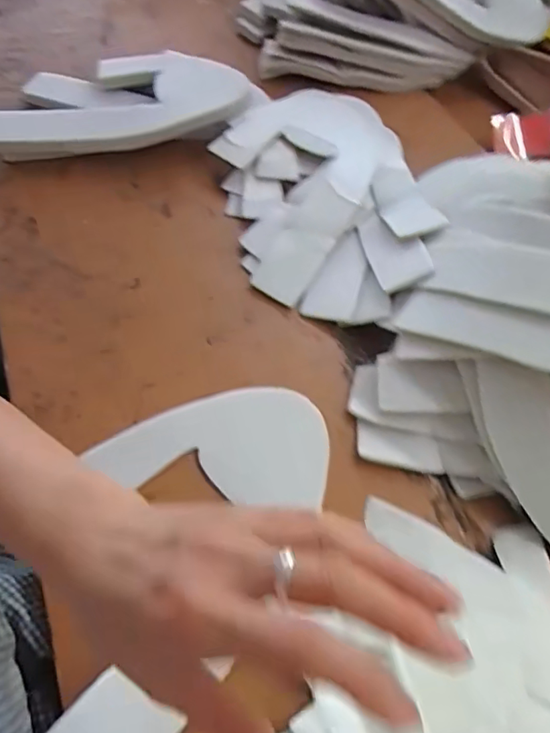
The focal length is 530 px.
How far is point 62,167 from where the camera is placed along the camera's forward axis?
0.636 m

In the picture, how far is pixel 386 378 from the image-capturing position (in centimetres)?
51.6

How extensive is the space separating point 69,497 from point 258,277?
0.368m

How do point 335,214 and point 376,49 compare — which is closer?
point 335,214

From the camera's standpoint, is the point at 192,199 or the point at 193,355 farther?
the point at 192,199

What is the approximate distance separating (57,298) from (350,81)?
0.572m

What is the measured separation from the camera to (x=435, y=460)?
49.3cm

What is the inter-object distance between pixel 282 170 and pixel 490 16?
0.463m

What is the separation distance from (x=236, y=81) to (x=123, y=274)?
0.360m

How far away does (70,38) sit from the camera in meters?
0.779

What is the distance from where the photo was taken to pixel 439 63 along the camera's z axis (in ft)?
2.694

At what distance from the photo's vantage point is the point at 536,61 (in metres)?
0.795

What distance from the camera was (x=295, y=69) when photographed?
0.777m

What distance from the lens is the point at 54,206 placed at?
23.67 inches

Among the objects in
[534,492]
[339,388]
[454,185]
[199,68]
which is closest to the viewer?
[534,492]

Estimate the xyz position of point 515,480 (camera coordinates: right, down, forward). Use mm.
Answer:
(205, 96, 481)

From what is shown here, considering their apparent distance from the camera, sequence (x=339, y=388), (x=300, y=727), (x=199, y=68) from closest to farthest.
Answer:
(x=300, y=727), (x=339, y=388), (x=199, y=68)

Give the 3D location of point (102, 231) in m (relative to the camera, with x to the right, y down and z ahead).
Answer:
(-0.199, -0.156, 0.587)

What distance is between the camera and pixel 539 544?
47.3 centimetres

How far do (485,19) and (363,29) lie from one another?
197mm

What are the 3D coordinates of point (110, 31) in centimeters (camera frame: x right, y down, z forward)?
(-27.9, -56.7, 83.4)

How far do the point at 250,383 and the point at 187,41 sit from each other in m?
0.722
